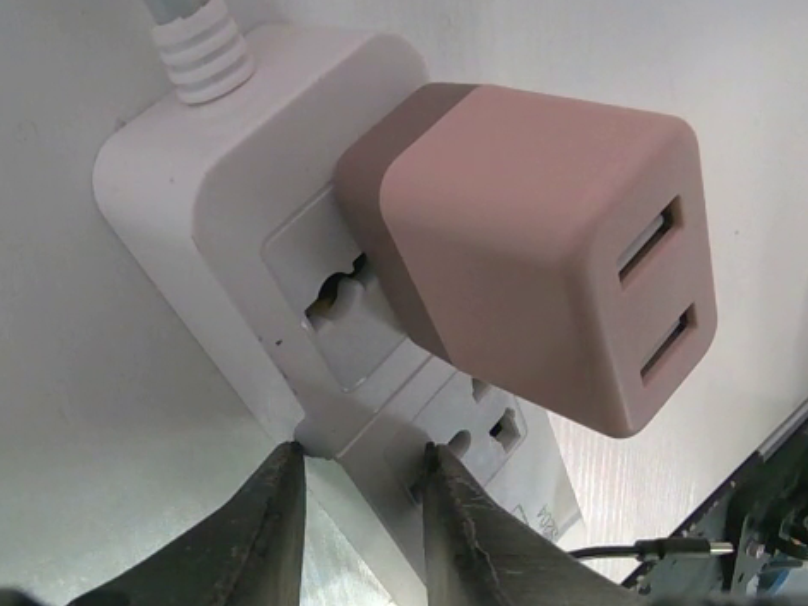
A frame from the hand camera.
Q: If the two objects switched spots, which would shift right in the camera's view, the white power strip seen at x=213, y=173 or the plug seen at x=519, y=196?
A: The white power strip.
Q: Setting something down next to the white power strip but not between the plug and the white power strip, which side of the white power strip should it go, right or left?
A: Left.
